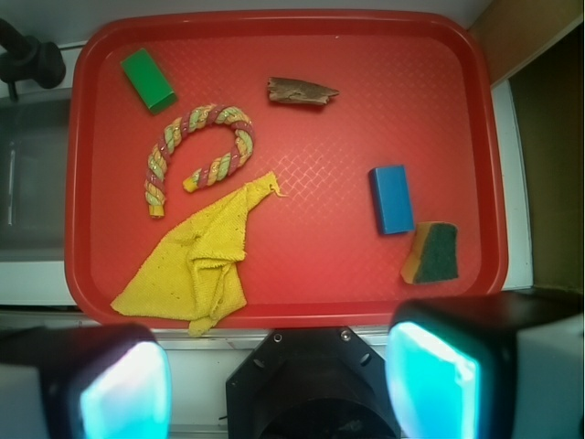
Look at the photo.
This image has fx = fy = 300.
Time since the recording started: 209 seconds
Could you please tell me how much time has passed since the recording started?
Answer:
209 seconds
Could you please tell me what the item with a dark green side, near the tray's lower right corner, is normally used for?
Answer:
Scrubbing and washing dishes
Estimate depth: the green block at pixel column 149, row 80.
Answer:
Roughly 313 mm.
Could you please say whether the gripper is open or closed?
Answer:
It is open
Can you tell how far pixel column 223, row 45 is from the camera?
Answer:
Roughly 325 mm.
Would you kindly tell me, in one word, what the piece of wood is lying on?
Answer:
Tray
